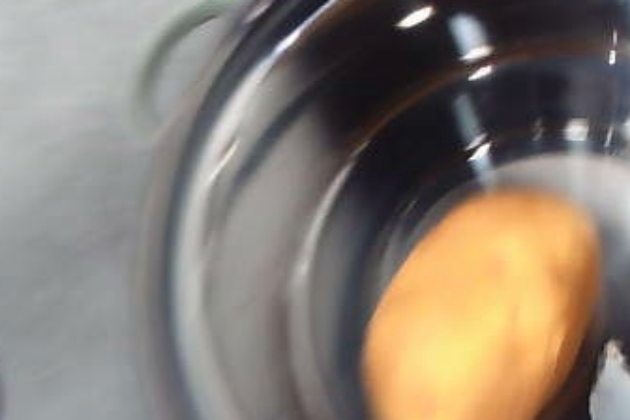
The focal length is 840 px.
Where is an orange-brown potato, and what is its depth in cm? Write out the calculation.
Position in the image: (484, 323)
Edges: (393, 275), (563, 386)
Apparent size = sqrt((563 - 393)**2 + (386 - 275)**2) = 203 px
Physical size ~ 6.1 cm
Distance from the camera = focal length * physical size / apparent size = 840 * 6.1 / 203 = 25.2 cm
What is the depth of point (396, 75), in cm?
30.7
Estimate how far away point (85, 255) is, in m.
0.430
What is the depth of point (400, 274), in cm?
27.2
